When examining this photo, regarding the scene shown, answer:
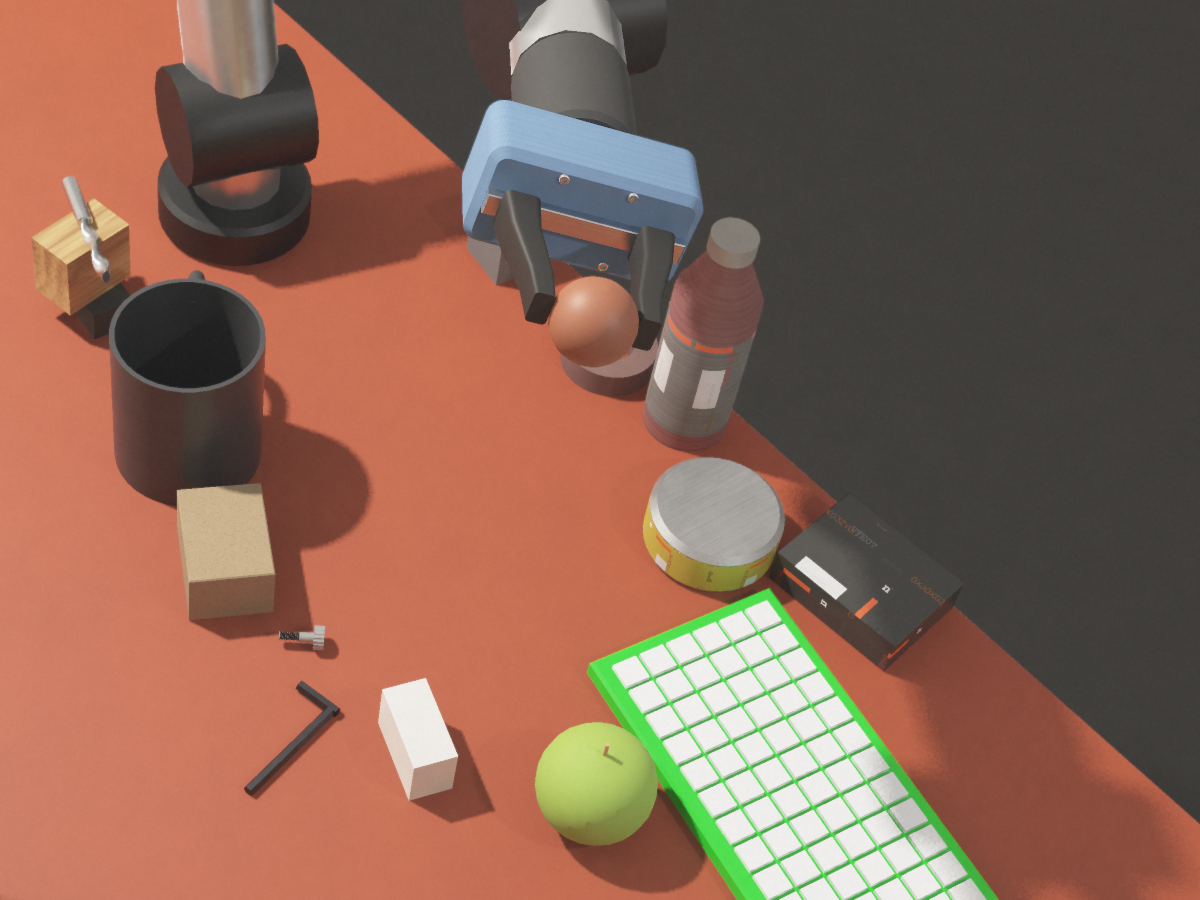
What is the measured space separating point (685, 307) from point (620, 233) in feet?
0.998

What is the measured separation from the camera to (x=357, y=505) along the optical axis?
1.295 m

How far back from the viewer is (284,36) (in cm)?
156.4

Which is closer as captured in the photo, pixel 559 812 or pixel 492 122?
pixel 492 122

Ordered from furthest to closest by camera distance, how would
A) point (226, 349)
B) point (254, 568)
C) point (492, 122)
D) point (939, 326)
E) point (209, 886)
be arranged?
point (939, 326) > point (226, 349) > point (254, 568) > point (209, 886) > point (492, 122)

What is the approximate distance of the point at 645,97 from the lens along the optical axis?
2970mm

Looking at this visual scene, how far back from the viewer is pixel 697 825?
1.173 meters

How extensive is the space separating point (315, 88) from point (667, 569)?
0.486 m

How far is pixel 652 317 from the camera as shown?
924 millimetres

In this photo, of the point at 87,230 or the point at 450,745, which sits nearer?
the point at 450,745

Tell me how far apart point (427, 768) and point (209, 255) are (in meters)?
0.426

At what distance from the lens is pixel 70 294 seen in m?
1.316

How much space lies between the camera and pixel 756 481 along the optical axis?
131.0cm

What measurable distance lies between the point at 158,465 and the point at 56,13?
1.523ft

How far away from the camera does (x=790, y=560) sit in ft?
4.208

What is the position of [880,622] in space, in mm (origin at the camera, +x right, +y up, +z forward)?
(169, -104, 1262)

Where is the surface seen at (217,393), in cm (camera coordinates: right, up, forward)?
(-22.0, 3.2, 120.3)

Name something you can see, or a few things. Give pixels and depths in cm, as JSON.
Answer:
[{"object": "box", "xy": [225, 551], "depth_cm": 121.1}, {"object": "hex key", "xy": [299, 740], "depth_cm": 117.7}]
